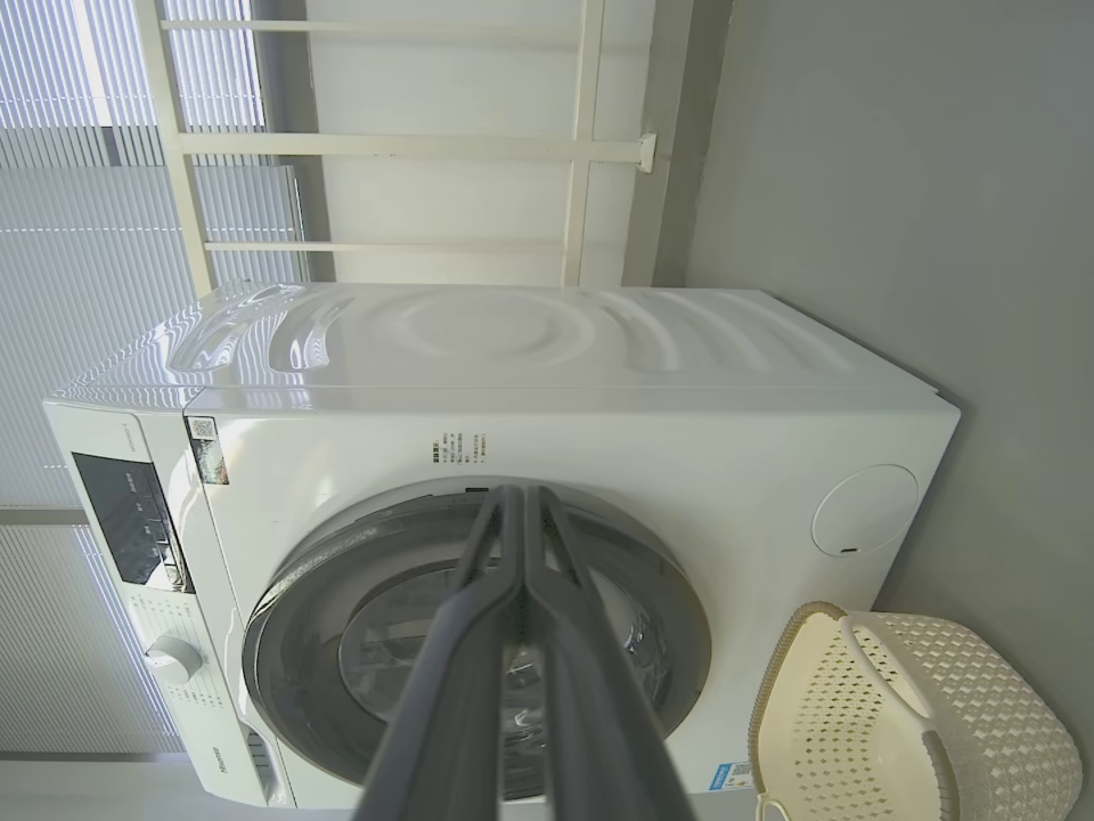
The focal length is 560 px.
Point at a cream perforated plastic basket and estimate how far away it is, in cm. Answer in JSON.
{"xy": [933, 699], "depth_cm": 38.3}
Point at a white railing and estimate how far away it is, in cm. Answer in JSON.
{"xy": [579, 149], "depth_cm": 104.2}
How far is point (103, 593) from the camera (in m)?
1.597
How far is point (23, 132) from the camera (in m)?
1.069
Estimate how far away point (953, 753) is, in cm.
35.3
